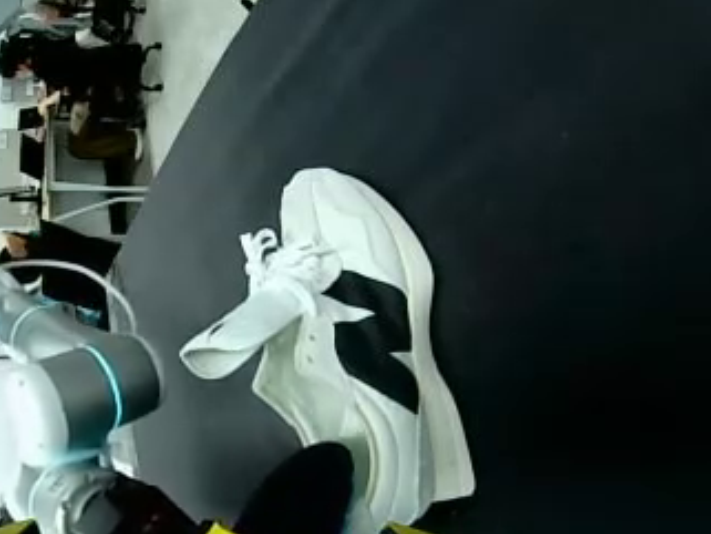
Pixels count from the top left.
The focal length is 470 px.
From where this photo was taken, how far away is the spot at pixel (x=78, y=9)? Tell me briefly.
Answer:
Roughly 2890mm from the viewpoint.
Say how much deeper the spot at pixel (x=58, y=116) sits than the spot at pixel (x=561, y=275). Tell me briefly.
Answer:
That's about 2836mm.
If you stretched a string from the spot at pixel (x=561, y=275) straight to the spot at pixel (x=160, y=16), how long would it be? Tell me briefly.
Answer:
About 3728mm, straight-line.
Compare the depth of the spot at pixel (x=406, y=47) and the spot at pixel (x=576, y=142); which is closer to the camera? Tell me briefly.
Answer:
The spot at pixel (x=576, y=142) is nearer.
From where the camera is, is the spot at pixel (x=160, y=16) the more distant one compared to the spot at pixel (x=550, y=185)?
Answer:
yes
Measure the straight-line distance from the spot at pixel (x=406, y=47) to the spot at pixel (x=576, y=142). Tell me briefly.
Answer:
Just about 166mm.
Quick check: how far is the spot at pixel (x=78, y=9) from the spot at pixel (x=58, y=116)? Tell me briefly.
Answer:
The distance is about 940mm.
